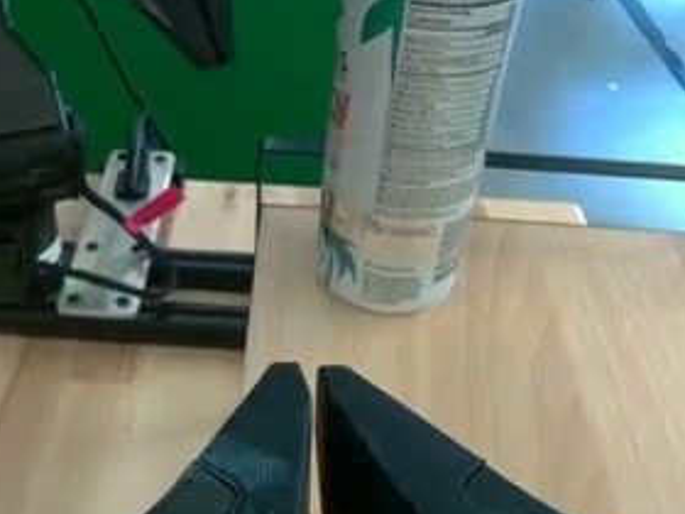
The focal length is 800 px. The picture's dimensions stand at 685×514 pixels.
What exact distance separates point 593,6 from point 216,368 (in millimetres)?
3464

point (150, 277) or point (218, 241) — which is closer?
point (150, 277)

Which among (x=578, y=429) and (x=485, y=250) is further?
(x=485, y=250)

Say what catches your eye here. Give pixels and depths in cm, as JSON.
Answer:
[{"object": "shelf", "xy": [585, 387], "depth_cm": 29.5}]

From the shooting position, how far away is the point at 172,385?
46.7 cm

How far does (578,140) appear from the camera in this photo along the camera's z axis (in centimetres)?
254.3

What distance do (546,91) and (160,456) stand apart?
260.6 cm

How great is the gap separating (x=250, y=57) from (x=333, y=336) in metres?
1.185

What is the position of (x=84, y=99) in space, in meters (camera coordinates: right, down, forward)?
(-0.456, -0.278, 1.367)

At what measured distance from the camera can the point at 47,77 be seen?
417mm

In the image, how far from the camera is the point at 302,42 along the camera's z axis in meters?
1.418

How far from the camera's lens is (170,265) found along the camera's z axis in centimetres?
51.5

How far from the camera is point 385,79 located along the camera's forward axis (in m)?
0.248

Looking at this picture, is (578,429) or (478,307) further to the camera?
(478,307)

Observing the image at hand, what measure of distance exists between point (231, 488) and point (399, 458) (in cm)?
1.7

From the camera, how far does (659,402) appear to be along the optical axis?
293mm

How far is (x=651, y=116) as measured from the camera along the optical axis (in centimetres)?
272.9

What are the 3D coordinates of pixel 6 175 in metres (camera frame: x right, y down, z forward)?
(-0.181, -0.044, 0.413)
